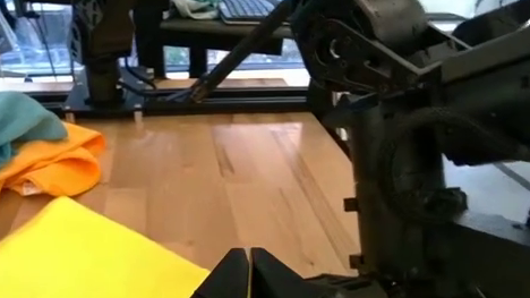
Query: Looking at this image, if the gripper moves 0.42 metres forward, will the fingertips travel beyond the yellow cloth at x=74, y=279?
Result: Yes.
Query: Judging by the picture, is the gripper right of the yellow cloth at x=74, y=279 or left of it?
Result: Right.
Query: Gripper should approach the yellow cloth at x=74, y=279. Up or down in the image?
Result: Down.
